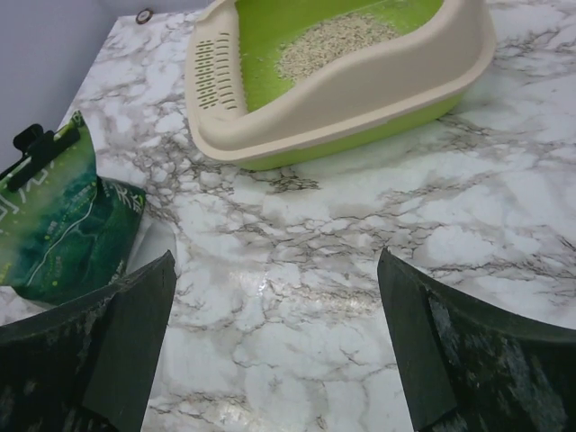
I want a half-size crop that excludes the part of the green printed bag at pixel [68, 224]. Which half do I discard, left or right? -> left
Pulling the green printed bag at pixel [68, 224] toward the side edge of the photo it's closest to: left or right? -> left
